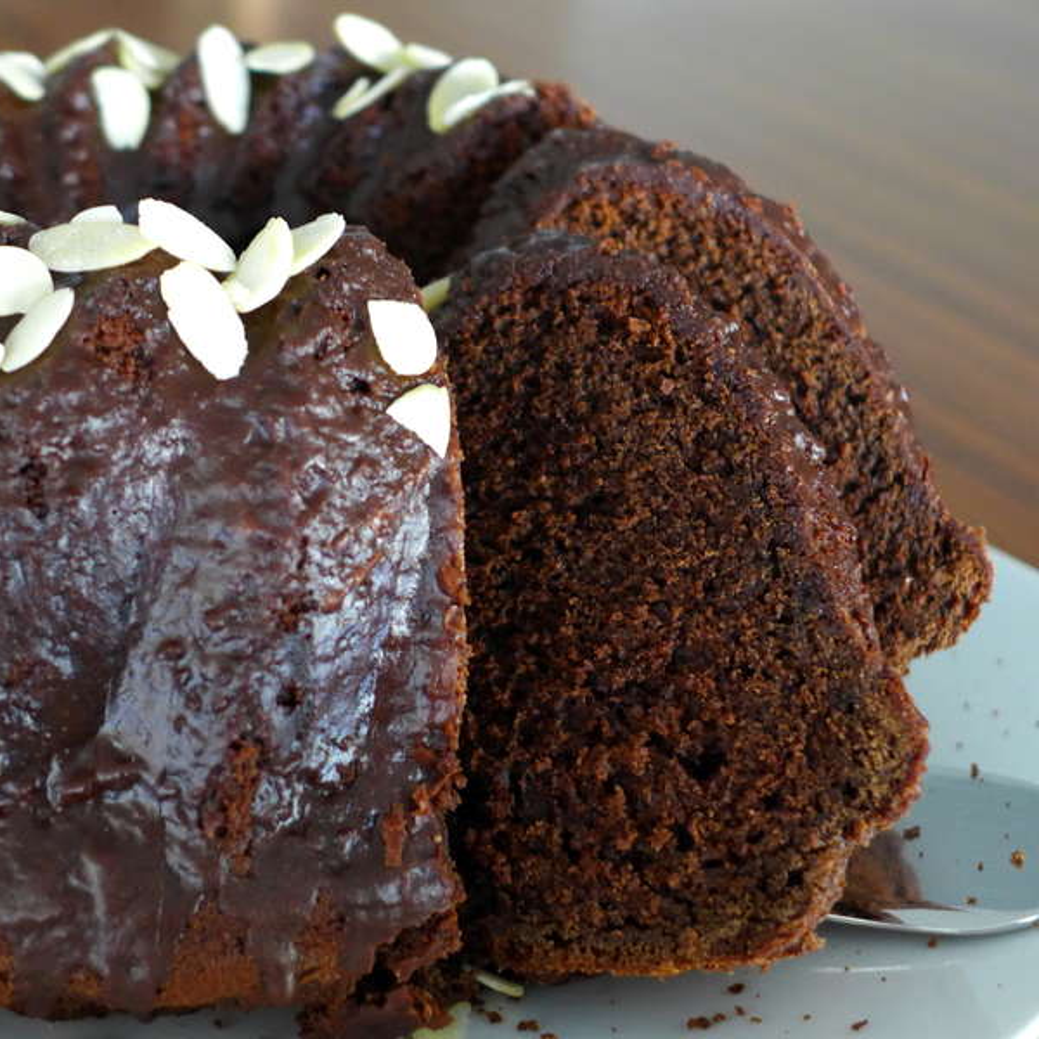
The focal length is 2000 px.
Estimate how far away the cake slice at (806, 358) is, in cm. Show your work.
Edge pixels: (533, 151), (989, 598)
Actual size ≈ 10.2 cm
Apparent size = √((989 − 533)² + (598 − 151)²) = 639 px
Distance from the camera = focal length × actual size ÷ apparent size = 2000 × 10.2 ÷ 639 = 31.9 cm
